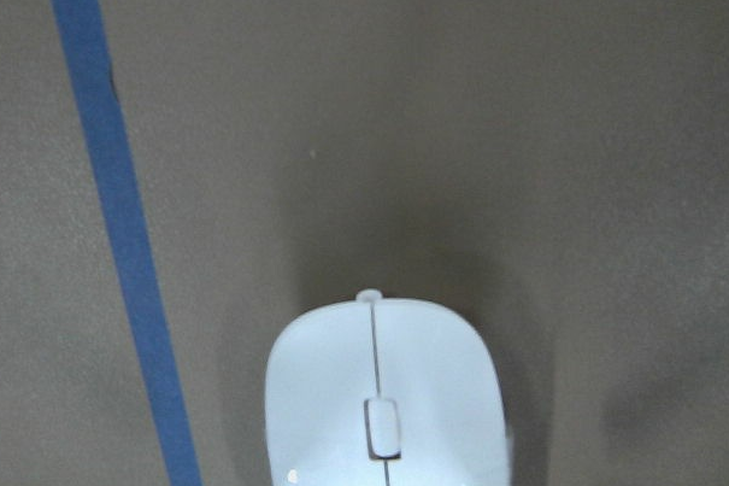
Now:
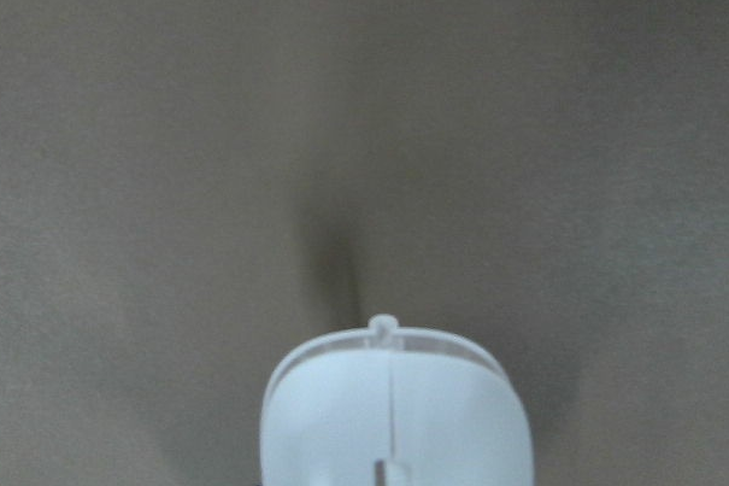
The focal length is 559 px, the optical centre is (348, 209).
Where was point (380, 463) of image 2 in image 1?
moved
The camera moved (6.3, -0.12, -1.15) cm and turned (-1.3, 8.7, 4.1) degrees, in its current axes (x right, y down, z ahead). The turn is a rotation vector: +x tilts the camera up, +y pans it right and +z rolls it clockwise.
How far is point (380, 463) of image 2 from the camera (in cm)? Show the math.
Same point in image 1: it moved, so can't triangulate
Depth ≈ 13.0 cm
